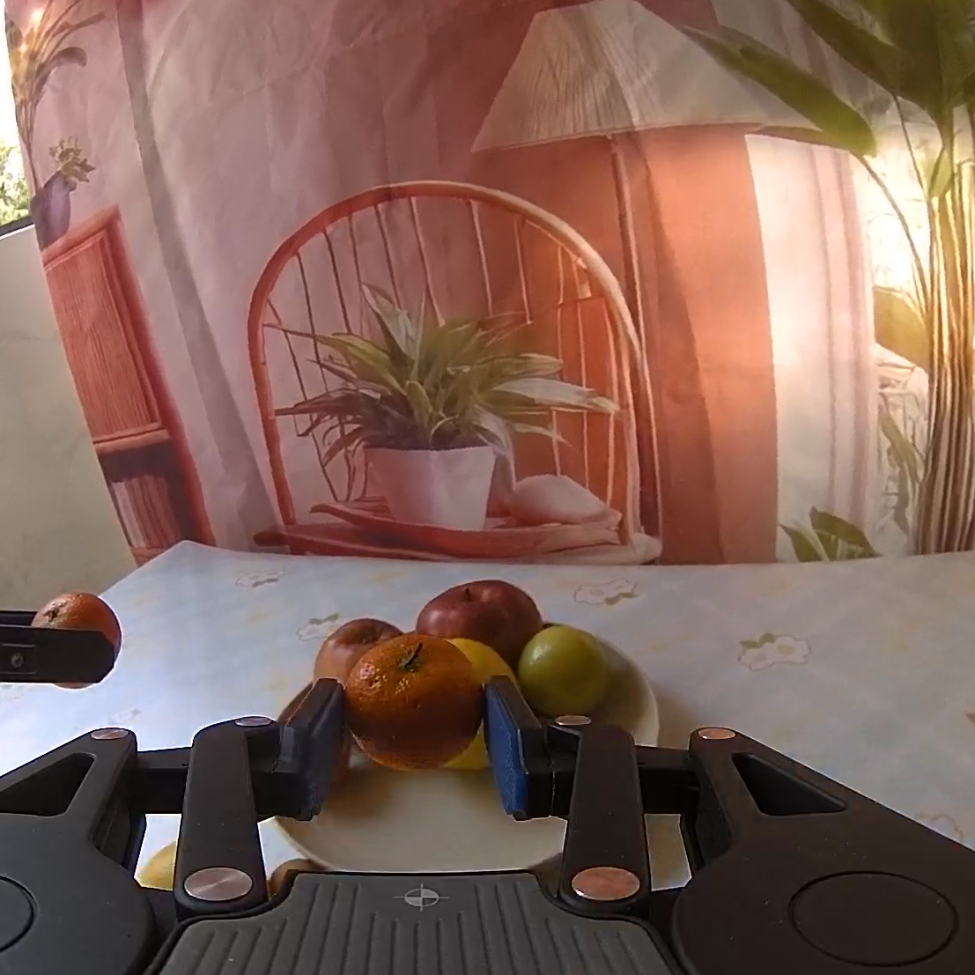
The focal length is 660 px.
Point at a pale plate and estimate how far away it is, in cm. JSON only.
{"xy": [382, 817], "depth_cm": 28.8}
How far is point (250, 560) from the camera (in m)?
0.63
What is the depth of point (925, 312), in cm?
38.2
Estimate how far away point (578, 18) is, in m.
0.39
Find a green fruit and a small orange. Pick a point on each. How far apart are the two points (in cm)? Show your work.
Green fruit: pixel (564, 675), depth ≈ 30.9 cm
Small orange: pixel (411, 690), depth ≈ 13.5 cm
Offset across the image ≈ 8.1 cm
Depth offset = 30.9 - 13.5 = 17.4 cm
Total distance = √(offset across the image² + depth offset²) = √(8.1² + 17.4²) = 19.2 cm
